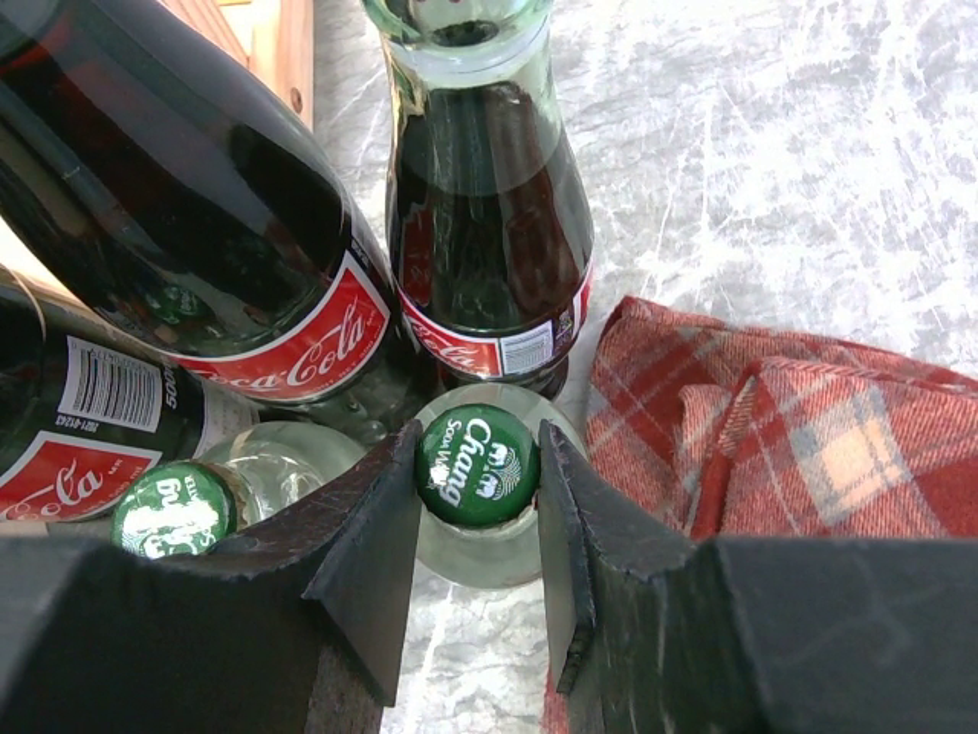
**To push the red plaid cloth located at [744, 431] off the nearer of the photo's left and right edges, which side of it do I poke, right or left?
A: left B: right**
A

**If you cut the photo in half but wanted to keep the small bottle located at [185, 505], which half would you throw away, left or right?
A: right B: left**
A

